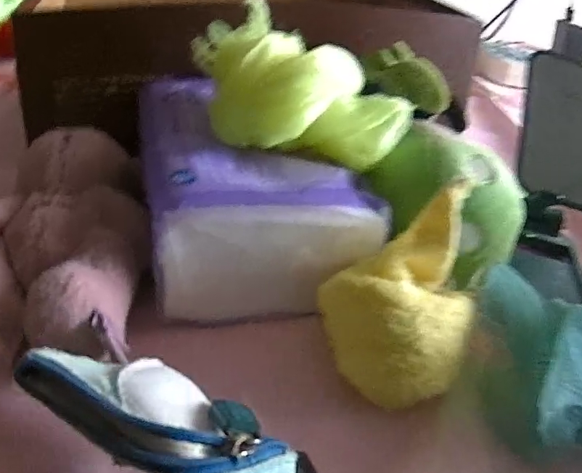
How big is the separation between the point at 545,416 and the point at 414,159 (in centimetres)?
12.1

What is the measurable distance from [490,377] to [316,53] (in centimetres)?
15.9

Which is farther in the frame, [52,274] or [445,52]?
[445,52]

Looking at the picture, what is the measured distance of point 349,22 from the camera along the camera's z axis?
0.32m

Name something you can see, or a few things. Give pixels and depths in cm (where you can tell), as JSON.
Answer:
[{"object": "brown cardboard box", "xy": [234, 14], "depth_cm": 30.2}, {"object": "folded yellow towel", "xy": [400, 322], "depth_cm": 18.9}, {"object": "dusty-pink plush toy", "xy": [52, 242], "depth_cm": 20.8}, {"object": "purple-and-white tissue pack", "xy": [263, 228], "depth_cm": 21.3}, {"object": "lime mesh puff", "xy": [299, 97]}]

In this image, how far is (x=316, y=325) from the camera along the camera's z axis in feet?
0.77

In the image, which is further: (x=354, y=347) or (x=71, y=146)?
(x=71, y=146)

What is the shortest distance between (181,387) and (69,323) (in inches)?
2.77

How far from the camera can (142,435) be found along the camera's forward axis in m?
0.11

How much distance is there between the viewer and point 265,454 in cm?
10.8

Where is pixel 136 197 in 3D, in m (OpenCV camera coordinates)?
(-0.076, -0.021, 0.260)

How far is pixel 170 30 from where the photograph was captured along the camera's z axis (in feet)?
0.98

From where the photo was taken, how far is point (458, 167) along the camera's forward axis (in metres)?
0.23

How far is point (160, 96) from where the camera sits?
28.3 cm

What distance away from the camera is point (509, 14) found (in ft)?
2.59

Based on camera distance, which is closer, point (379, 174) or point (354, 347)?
point (354, 347)

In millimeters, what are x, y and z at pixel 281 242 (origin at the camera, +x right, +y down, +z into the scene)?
(-4, 2, 218)

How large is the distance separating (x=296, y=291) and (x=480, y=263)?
8.4 centimetres
